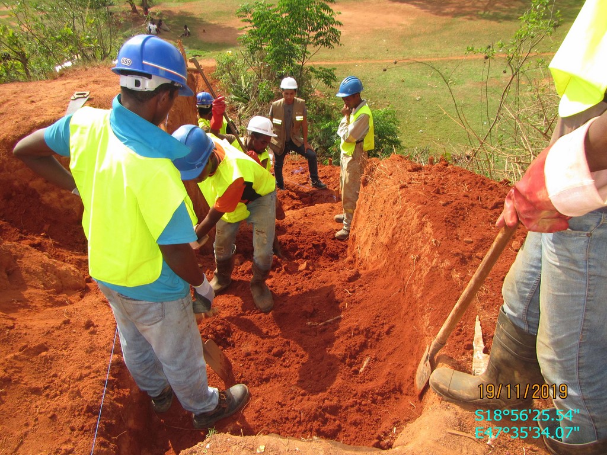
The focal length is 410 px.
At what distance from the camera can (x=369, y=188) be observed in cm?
504

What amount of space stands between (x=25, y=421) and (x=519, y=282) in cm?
281

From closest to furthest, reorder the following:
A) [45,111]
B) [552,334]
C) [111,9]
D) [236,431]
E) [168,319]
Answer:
[552,334] → [168,319] → [236,431] → [45,111] → [111,9]

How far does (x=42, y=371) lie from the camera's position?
104 inches

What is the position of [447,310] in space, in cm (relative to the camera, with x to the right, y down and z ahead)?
(101, 58, 288)

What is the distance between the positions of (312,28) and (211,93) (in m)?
6.10

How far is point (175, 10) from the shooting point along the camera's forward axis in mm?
22844

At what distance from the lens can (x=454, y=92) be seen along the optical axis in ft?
39.4

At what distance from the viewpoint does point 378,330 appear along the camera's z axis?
3.23 m

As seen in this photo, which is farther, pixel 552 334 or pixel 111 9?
pixel 111 9

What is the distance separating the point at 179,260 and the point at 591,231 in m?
1.84

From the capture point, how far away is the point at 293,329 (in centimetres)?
358

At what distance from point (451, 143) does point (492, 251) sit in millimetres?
7971

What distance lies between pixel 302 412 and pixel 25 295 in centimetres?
241

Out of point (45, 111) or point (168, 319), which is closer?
point (168, 319)

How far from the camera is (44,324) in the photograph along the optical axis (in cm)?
296

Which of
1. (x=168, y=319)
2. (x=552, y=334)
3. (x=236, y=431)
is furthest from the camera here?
(x=236, y=431)

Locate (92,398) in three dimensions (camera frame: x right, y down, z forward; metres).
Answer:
(-1.34, 1.09, 2.61)

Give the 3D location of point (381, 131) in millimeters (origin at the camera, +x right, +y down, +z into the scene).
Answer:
(1535, -1885, 8078)

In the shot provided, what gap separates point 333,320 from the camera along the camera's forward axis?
11.6ft

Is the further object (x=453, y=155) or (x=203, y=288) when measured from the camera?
(x=453, y=155)

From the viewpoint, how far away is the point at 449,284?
3.02m

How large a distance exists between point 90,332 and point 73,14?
1200 cm
